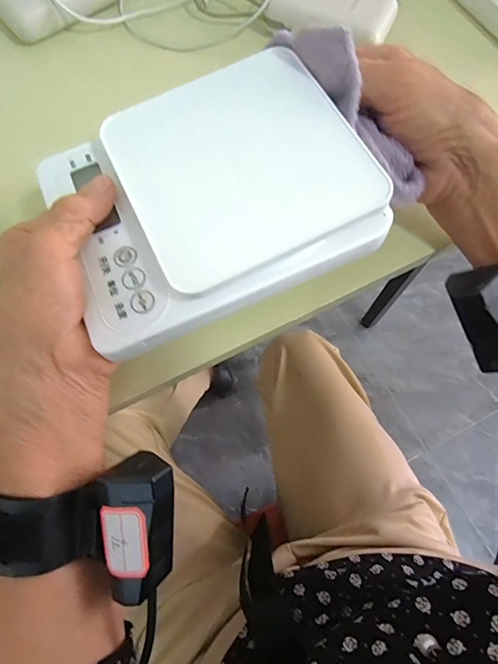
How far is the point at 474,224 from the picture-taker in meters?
0.25

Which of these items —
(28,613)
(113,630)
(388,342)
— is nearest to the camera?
(28,613)

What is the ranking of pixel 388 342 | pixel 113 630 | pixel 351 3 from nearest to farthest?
pixel 113 630, pixel 351 3, pixel 388 342

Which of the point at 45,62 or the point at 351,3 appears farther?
the point at 45,62

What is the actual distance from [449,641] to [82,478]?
0.23 metres

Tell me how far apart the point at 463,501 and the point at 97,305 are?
0.98 m

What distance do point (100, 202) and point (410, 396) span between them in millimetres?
923

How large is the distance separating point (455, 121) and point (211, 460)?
861 millimetres

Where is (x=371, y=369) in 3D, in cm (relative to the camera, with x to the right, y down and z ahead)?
(30.7, 9.5, 101.7)

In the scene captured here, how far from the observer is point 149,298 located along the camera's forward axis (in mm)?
211

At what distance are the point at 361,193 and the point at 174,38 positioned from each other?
0.29 meters

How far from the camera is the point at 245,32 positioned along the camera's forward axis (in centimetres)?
36.8

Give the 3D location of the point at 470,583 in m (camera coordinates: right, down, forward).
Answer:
(0.142, 0.161, 0.259)

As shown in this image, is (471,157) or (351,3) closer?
(471,157)

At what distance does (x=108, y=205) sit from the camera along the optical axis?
226mm

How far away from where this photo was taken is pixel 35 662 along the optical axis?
0.19 meters

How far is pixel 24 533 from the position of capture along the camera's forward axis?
0.623ft

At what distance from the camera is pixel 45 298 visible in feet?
0.63

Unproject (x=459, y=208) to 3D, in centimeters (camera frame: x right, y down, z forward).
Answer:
(13.1, -7.7, 25.1)

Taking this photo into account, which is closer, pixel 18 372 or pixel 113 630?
pixel 18 372

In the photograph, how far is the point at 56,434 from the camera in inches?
8.00

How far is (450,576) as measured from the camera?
0.27 m

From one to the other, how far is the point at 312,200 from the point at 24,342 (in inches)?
6.23
